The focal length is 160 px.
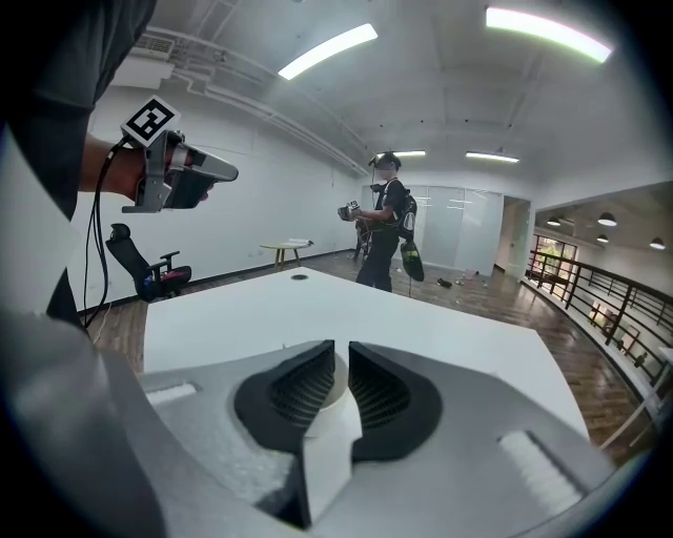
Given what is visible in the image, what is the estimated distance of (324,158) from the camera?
134.50 inches

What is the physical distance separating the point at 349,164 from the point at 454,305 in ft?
12.909

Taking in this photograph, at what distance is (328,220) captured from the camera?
161.38 inches

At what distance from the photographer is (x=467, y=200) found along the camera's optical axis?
330.9cm

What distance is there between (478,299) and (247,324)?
296.5 centimetres

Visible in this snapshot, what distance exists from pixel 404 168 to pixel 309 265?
378.5 centimetres

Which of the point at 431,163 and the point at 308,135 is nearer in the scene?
the point at 308,135

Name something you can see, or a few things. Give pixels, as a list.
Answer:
- cup [335, 390]

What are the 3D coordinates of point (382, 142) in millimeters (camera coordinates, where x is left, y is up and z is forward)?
(-1096, 3444, 3629)

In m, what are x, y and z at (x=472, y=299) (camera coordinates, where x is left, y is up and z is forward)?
(-2.024, -0.487, 2.055)

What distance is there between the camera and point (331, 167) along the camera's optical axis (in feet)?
12.166

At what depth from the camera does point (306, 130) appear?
2.237 metres

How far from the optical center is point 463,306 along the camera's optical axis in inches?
73.72

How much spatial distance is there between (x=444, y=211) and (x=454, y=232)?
0.621 meters

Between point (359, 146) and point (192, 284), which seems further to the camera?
point (359, 146)

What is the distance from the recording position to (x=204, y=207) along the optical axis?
1.752 meters

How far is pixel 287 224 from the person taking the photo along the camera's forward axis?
10.149 feet

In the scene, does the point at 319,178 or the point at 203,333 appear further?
the point at 319,178
